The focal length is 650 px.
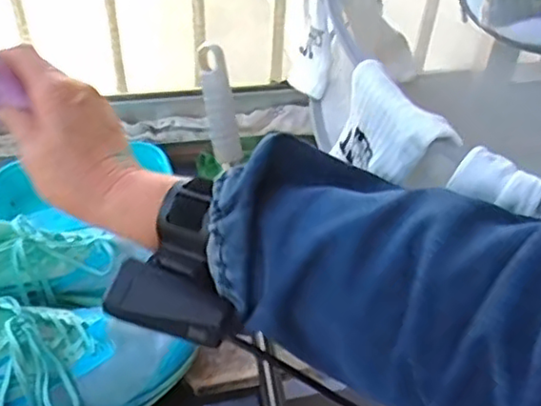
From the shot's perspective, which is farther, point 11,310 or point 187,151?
point 187,151

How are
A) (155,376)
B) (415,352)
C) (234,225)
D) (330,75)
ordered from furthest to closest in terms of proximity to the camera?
(155,376) > (330,75) > (234,225) > (415,352)

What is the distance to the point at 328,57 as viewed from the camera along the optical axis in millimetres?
547

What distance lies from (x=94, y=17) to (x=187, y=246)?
651 millimetres

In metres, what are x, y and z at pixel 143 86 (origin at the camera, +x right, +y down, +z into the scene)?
(-0.200, -0.184, 1.030)

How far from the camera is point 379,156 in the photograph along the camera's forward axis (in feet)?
1.34

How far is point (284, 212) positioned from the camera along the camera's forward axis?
0.35 meters

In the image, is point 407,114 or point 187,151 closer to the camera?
point 407,114

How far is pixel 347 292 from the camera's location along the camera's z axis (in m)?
0.32

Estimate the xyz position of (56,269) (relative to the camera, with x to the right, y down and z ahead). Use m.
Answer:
(-0.210, 0.065, 0.651)

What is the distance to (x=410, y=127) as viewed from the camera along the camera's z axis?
38.4cm

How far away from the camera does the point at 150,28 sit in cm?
97.2

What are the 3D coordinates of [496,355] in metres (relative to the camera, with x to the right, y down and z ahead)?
(0.092, 0.062, 0.265)

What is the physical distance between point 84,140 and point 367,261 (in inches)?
7.88

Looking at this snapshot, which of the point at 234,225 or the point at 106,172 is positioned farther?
the point at 106,172

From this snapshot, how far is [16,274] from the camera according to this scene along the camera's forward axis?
0.63 m

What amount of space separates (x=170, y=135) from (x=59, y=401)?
1.361 ft

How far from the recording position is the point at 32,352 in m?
0.58

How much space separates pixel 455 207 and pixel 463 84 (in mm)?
656

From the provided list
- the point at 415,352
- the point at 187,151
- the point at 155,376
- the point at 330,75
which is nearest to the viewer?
the point at 415,352

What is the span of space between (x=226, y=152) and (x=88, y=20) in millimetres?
473

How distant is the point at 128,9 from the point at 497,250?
79.4 centimetres

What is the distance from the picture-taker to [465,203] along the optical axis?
1.027 ft
